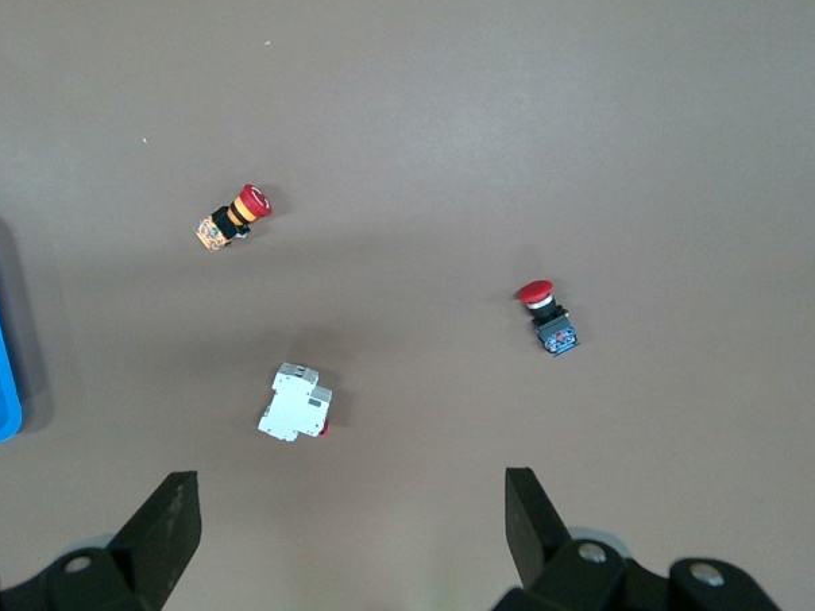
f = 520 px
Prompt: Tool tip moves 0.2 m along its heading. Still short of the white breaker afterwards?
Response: yes

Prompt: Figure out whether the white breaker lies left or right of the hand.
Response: left

